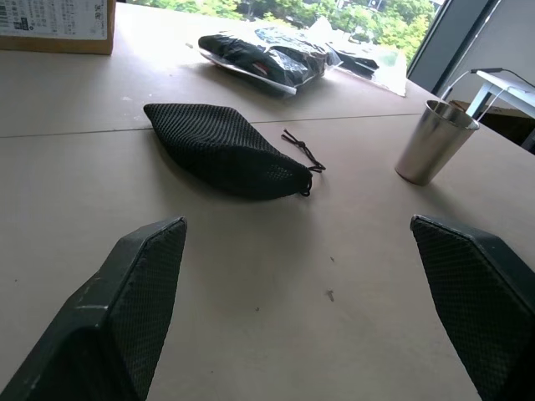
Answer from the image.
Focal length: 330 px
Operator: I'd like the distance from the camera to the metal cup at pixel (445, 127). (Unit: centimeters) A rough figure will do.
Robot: The metal cup at pixel (445, 127) has a depth from the camera of 32 cm.
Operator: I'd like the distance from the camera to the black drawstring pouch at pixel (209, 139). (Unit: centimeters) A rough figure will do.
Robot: The black drawstring pouch at pixel (209, 139) has a depth from the camera of 25 cm.
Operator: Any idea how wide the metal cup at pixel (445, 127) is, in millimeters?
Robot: The true width of the metal cup at pixel (445, 127) is 47 mm.
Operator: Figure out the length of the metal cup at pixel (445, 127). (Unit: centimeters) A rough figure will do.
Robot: At full length, the metal cup at pixel (445, 127) measures close to 9 cm.
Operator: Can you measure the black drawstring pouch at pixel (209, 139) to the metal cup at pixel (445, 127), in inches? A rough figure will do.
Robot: A straight line from the black drawstring pouch at pixel (209, 139) to the metal cup at pixel (445, 127) would be 9 in long.
